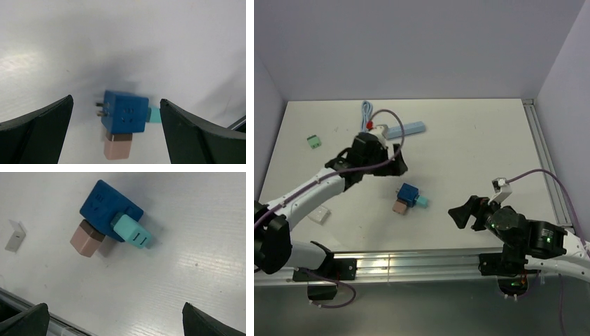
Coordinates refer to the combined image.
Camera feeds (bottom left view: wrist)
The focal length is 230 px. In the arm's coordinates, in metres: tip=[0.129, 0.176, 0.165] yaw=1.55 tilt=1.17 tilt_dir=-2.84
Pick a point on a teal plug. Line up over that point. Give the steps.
Teal plug: at (131, 231)
Going straight down, the gripper lands at: (201, 318)
Error right in the picture ≈ -0.067 m
Error up in the picture ≈ 0.110 m
Picture right, in the arm's axes = (cos(yaw), sin(yaw)) = (cos(1.55), sin(1.55)) = (0.021, 1.000)
Picture up, in the arm's axes = (-sin(yaw), cos(yaw)) = (-1.000, 0.021)
Move = error right × picture right + error up × picture up = -0.067 × (0.021, 1.000) + 0.110 × (-1.000, 0.021) = (-0.111, -0.065) m
Goal = tip + move = (0.129, 0.176) + (-0.111, -0.065) = (0.018, 0.111) m
Length of the move = √((-0.111)² + (-0.065)²) = 0.129 m
Already lined up (within 0.02 m)? 0.129 ≥ 0.02, so no
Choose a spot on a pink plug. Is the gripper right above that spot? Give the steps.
Pink plug: at (86, 240)
Going straight down, the gripper lands at: (201, 318)
Error right in the picture ≈ -0.148 m
Error up in the picture ≈ 0.115 m
Picture right, in the arm's axes = (cos(yaw), sin(yaw)) = (cos(1.55), sin(1.55)) = (0.021, 1.000)
Picture up, in the arm's axes = (-sin(yaw), cos(yaw)) = (-1.000, 0.021)
Move = error right × picture right + error up × picture up = -0.148 × (0.021, 1.000) + 0.115 × (-1.000, 0.021) = (-0.118, -0.146) m
Goal = tip + move = (0.129, 0.176) + (-0.118, -0.146) = (0.011, 0.030) m
Length of the move = √((-0.118)² + (-0.146)²) = 0.188 m
Lined up (within 0.02 m)? 0.188 ≥ 0.02, so no
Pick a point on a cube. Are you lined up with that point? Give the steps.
Cube: at (109, 208)
Going straight down, the gripper lands at: (201, 318)
Error right in the picture ≈ -0.097 m
Error up in the picture ≈ 0.148 m
Picture right, in the arm's axes = (cos(yaw), sin(yaw)) = (cos(1.55), sin(1.55)) = (0.021, 1.000)
Picture up, in the arm's axes = (-sin(yaw), cos(yaw)) = (-1.000, 0.021)
Move = error right × picture right + error up × picture up = -0.097 × (0.021, 1.000) + 0.148 × (-1.000, 0.021) = (-0.150, -0.094) m
Goal = tip + move = (0.129, 0.176) + (-0.150, -0.094) = (-0.021, 0.082) m
Length of the move = √((-0.150)² + (-0.094)²) = 0.177 m
Lined up (within 0.02 m)? 0.177 ≥ 0.02, so no
